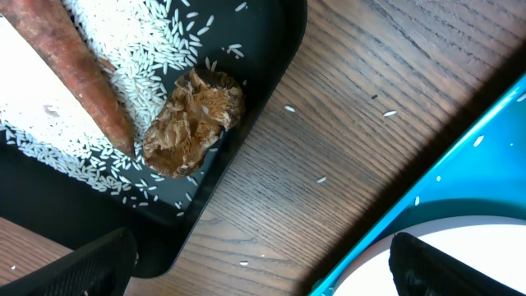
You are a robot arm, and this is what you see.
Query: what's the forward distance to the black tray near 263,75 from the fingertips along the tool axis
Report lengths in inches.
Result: 3.1 in
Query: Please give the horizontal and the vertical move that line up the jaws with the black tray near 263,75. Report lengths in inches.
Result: right 0.0 in and up 1.7 in
